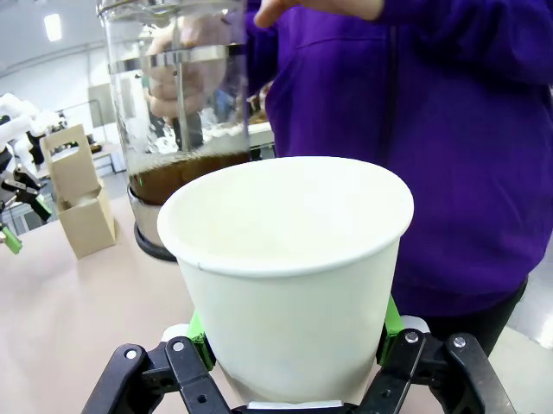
the spot at (x=212, y=389) depth (from camera) - 3.0 inches
the spot at (x=421, y=101) depth (from camera) - 9.4 inches
the spot at (x=9, y=187) depth (from camera) - 13.6 inches
